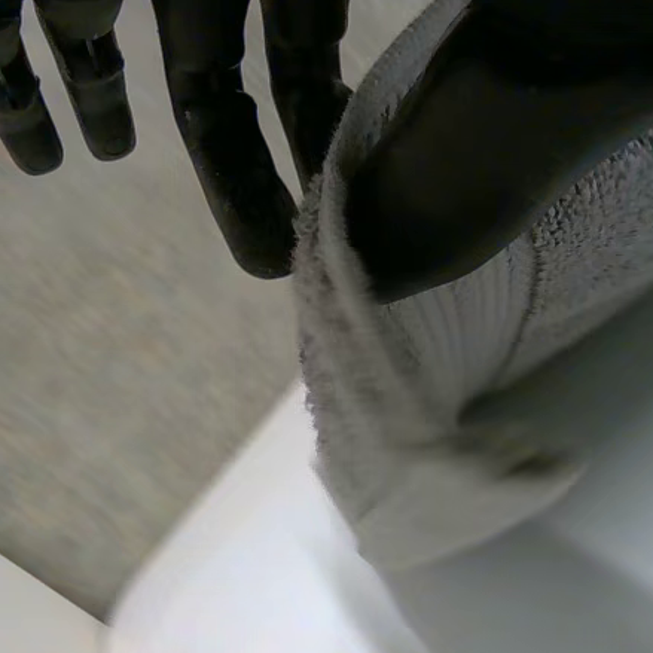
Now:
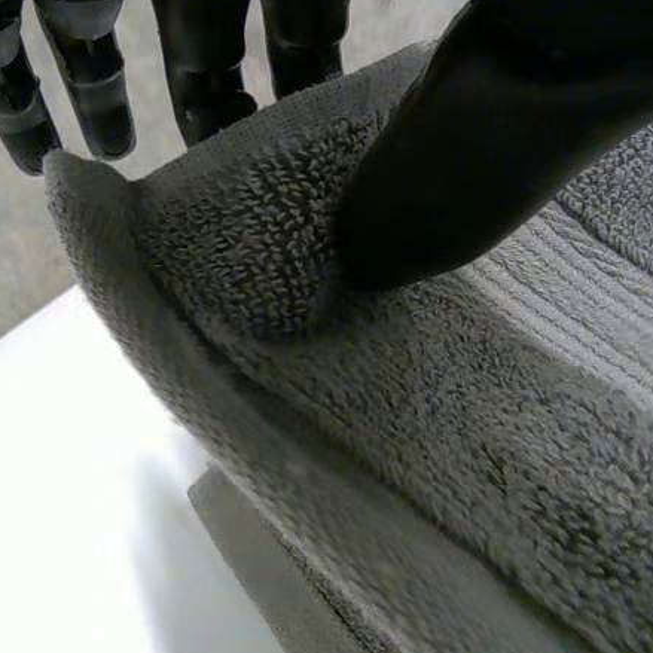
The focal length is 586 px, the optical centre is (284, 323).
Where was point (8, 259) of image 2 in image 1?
[211, 408]
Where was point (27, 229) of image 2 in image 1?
[221, 379]
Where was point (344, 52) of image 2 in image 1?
hidden
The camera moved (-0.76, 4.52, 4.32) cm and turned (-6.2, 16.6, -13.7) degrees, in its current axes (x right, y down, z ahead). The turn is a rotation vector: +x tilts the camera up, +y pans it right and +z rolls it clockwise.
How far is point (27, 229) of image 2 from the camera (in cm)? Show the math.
Same point in image 1: (221, 379)
Lens distortion: small
Without the rotation = (221, 379) rotated by (6.2, -16.6, 13.7) degrees = (36, 278)
Disparity in y = 278 − 229 = 49 px
Pixels from centre = 278 − 323 = -45 px
Depth = (focal length × move down − pixels from centre × move ahead) ÷ disparity = (586 × 4.52 − (-45) × 4.32) ÷ 49 = (2648.72 − (-194.4)) ÷ 49 = 2843.12 ÷ 49 = 58.0 cm
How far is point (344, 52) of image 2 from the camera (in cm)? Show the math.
Same point in image 1: hidden, so can't triangulate
Depth by eye ≈ 68.6 cm
